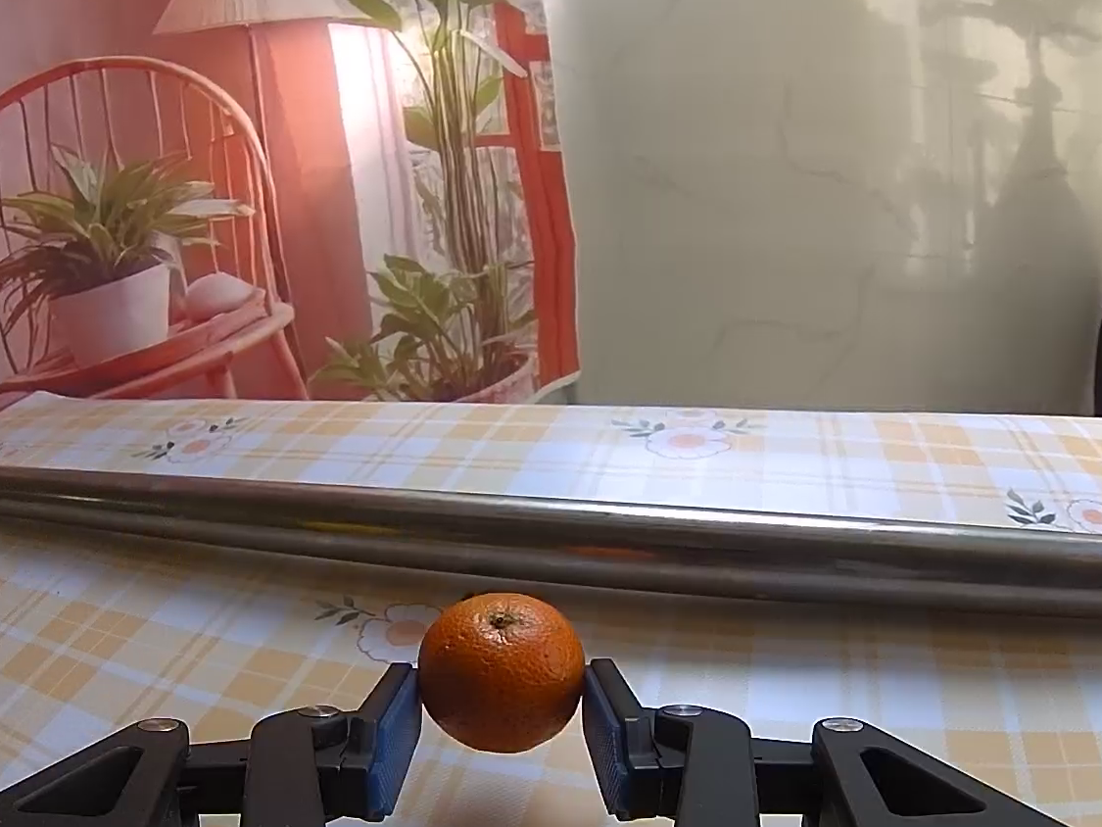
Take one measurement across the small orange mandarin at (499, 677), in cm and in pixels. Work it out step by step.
Physical size ≈ 3.1 cm
Opposite edges: (492, 752), (508, 593)
Size in pixels = √((508 − 492)² + (752 − 593)²) = 160 px
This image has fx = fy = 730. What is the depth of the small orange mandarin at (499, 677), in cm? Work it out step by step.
Distance = focal length × physical size / size in pixels = 730 × 3.1 / 160 = 14.1 cm
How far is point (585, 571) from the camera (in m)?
0.229
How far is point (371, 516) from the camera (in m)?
0.254
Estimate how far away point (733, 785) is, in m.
0.076
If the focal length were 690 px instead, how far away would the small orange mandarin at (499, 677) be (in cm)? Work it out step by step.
Distance = focal length × physical size / size in pixels = 690 × 3.1 / 160 = 13.4 cm
